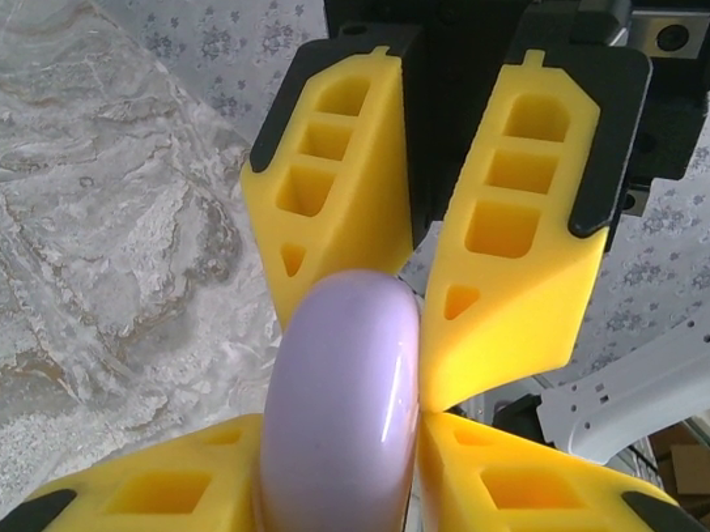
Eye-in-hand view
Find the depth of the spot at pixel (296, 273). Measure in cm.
Somewhere near 9.4 centimeters.
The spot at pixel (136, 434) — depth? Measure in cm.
About 35.9 centimeters.
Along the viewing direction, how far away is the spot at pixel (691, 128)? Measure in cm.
It's roughly 11.7 centimeters from the lens.
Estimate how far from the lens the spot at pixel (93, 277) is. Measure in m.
0.399 meters.
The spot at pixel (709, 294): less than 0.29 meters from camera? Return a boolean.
false
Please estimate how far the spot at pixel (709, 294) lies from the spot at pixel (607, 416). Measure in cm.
Estimated: 32.2 centimeters.
